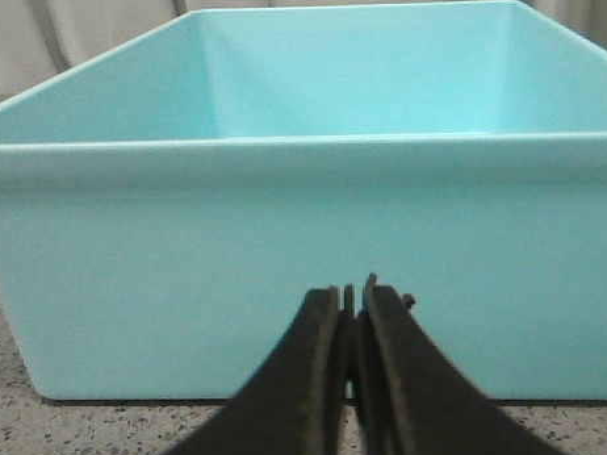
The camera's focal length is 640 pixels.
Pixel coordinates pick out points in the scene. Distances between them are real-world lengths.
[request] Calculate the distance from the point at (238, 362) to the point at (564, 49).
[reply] 239 millimetres
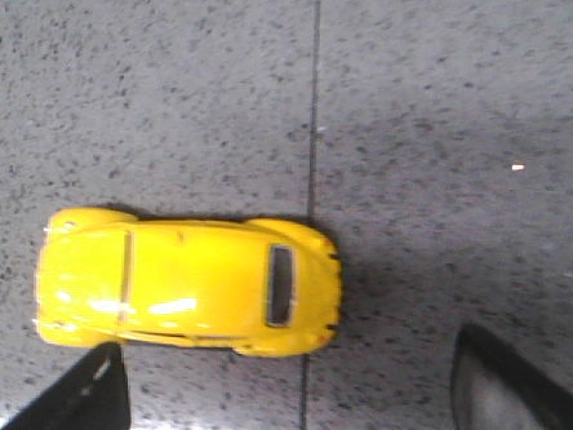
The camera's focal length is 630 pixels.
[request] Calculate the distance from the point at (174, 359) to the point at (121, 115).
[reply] 96 millimetres
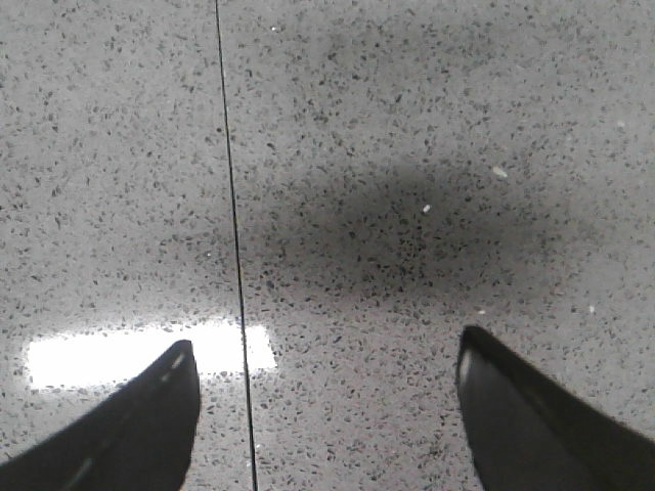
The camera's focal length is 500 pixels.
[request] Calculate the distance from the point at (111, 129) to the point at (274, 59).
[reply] 79 millimetres
